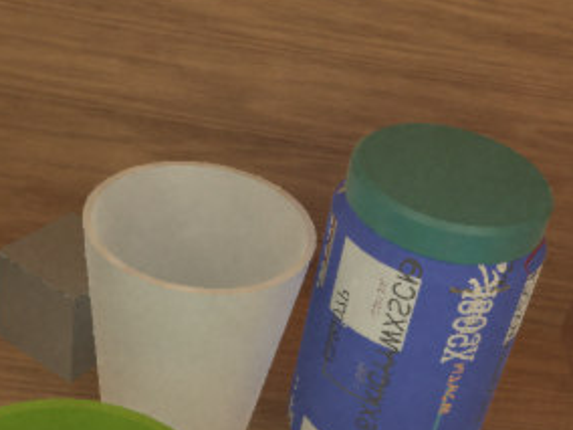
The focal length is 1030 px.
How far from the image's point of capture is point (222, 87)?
1.384ft

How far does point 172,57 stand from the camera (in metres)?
0.415

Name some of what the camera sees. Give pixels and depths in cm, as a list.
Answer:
- cup (180, 330): 32.7 cm
- cube (47, 297): 39.3 cm
- jar (416, 303): 33.0 cm

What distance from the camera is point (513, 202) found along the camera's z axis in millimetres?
334

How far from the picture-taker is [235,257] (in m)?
0.392

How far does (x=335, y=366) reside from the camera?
35.9cm

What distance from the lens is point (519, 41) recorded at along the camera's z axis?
0.407m

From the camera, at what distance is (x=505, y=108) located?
0.423m
